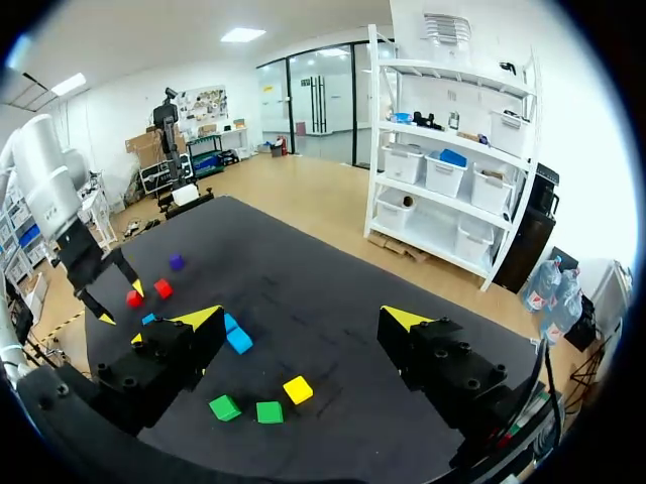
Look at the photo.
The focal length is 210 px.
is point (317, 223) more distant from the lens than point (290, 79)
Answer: no
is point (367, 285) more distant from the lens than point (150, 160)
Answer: no
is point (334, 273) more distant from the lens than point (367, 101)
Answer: no
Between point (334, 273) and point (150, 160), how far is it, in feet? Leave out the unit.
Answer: 11
